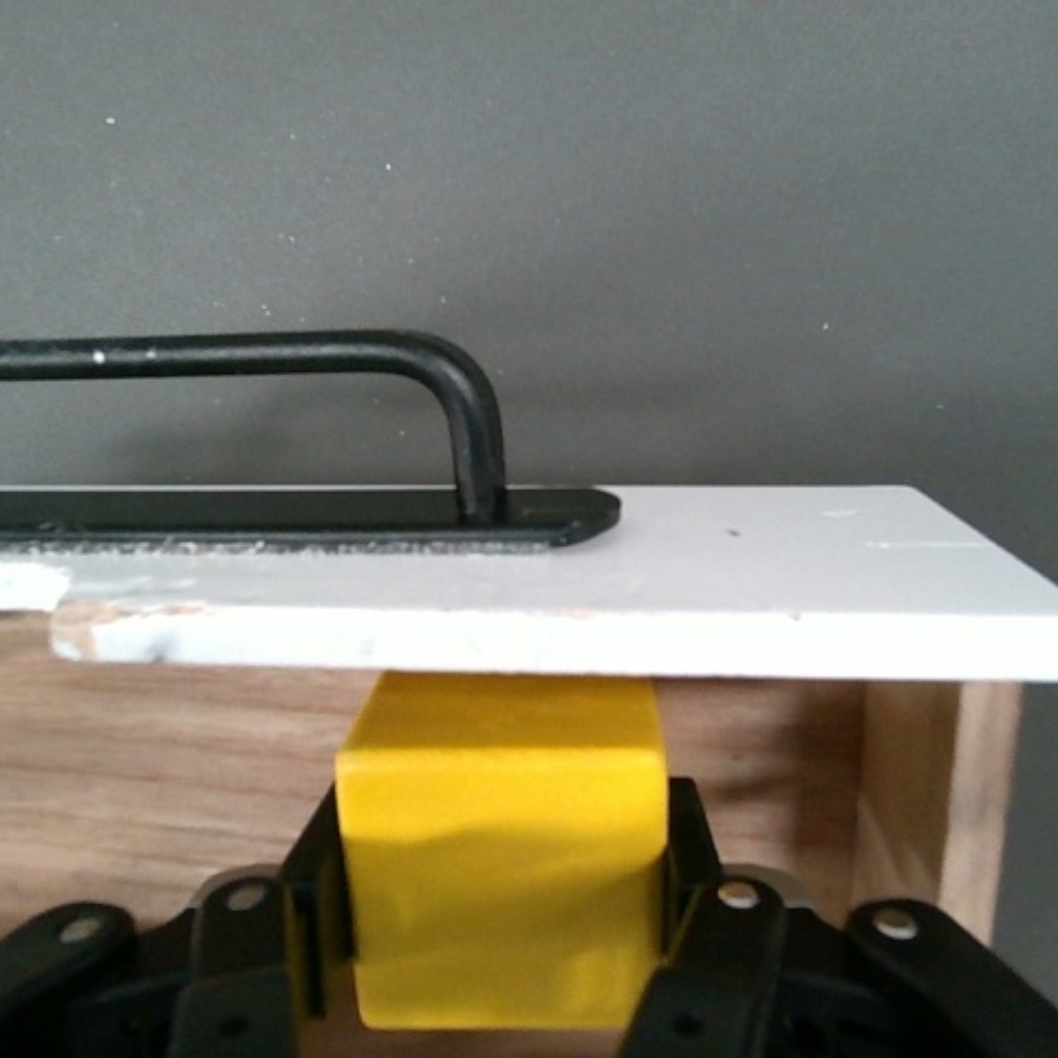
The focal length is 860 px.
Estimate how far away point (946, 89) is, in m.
0.25
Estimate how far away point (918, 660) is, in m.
0.11
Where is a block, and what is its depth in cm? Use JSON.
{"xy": [505, 799], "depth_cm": 12.6}
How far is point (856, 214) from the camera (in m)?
0.26
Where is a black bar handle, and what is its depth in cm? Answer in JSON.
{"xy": [406, 353], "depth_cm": 14.4}
